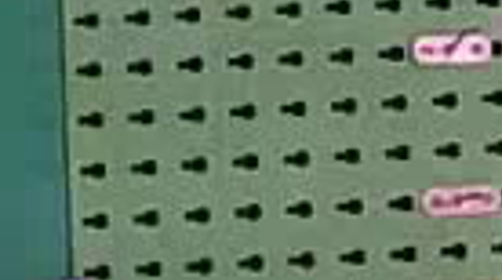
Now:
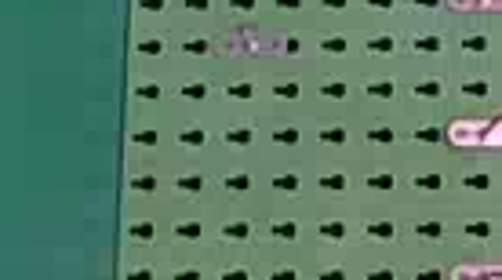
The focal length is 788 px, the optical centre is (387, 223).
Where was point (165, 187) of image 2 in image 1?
[115, 123]
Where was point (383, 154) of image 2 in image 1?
[346, 76]
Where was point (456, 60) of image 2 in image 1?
out of view
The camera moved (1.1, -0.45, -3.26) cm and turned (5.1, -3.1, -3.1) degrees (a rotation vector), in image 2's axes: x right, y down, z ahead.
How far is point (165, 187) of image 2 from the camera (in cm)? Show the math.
Match in image 1: (115, 123)
Lens distortion: small
Corrected for the turn = (115, 123) rotated by (-5.1, 3.1, 3.1) degrees = (168, 182)
Disparity in y = 182 − 187 = -5 px, too small to triangulate
Estimated depth ≈ 80.3 cm
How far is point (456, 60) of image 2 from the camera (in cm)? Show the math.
Match in image 1: out of view, so can't triangulate
Estimated depth ≈ 81.5 cm
